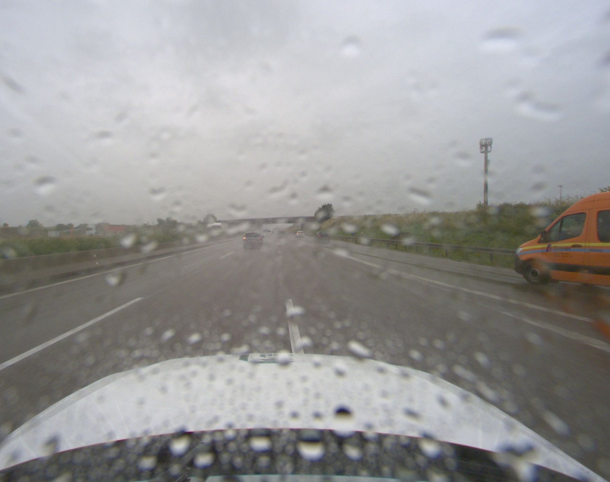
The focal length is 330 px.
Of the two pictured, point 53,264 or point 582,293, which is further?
point 53,264

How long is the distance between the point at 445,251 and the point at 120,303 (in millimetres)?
21194

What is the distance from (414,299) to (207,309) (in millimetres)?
4384

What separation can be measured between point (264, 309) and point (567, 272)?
8.37 metres

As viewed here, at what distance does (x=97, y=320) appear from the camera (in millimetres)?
5347

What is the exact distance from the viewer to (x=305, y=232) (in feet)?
243

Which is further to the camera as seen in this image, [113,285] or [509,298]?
[113,285]

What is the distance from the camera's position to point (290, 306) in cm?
659

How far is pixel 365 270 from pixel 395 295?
15.8ft

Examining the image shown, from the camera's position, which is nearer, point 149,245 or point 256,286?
point 256,286

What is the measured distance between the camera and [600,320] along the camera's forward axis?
19.9 ft

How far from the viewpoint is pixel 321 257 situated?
18279 millimetres

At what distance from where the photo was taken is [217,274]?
11.0 meters

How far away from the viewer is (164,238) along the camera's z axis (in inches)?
934

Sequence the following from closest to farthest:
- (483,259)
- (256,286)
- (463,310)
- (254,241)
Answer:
(463,310) < (256,286) < (483,259) < (254,241)

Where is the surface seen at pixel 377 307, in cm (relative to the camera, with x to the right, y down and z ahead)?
(134, 126, 661)

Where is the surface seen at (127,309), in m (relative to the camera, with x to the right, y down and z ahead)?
(-3.47, 1.32, 6.01)

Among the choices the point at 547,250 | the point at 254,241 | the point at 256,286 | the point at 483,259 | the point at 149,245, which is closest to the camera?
the point at 256,286

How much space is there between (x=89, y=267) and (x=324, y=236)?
3228 centimetres

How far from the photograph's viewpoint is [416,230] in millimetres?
36202

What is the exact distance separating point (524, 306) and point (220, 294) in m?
6.28

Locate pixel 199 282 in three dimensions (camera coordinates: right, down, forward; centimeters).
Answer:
(-315, 121, 934)

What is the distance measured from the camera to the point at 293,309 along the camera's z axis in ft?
20.7
